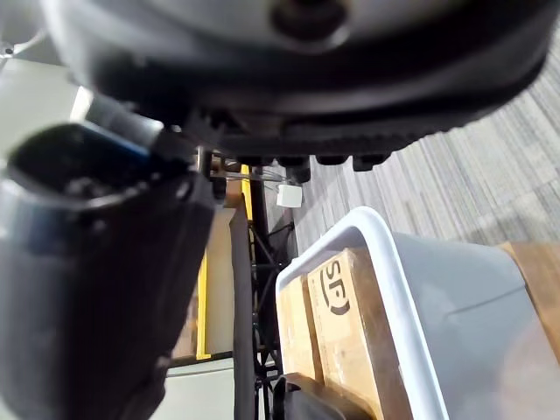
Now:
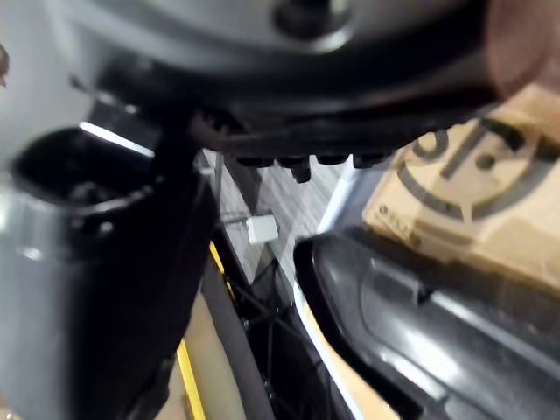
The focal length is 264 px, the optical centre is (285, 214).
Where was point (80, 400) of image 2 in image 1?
on the gripper
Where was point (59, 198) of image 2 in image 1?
on the gripper
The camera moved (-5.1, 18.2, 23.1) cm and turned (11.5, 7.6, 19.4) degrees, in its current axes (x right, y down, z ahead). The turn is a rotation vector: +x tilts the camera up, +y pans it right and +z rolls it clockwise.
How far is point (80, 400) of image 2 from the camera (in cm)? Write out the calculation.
Same point in image 1: it moves with the camera, so can't triangulate
Depth: about 6.1 cm
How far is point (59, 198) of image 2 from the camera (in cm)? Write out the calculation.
Same point in image 1: it moves with the camera, so can't triangulate
Depth: about 4.6 cm
